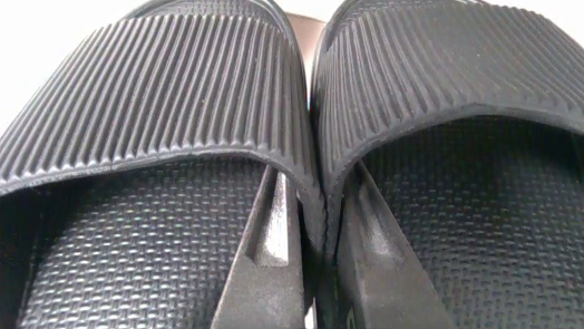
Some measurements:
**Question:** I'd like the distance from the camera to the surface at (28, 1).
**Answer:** 33.2 cm

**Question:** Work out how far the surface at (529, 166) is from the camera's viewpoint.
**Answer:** 11.8 cm

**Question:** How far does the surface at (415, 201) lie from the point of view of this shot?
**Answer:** 11.3 cm

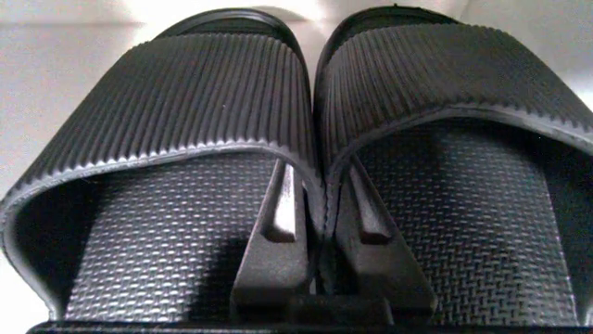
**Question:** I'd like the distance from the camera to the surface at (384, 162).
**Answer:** 12.8 cm

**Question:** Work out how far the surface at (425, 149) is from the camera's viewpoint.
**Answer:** 12.8 cm

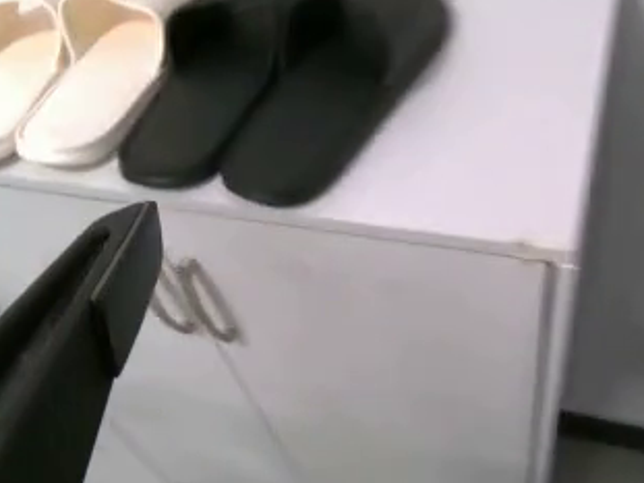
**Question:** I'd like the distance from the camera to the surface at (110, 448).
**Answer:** 121.0 cm

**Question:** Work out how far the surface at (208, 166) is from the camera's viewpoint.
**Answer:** 47.4 cm

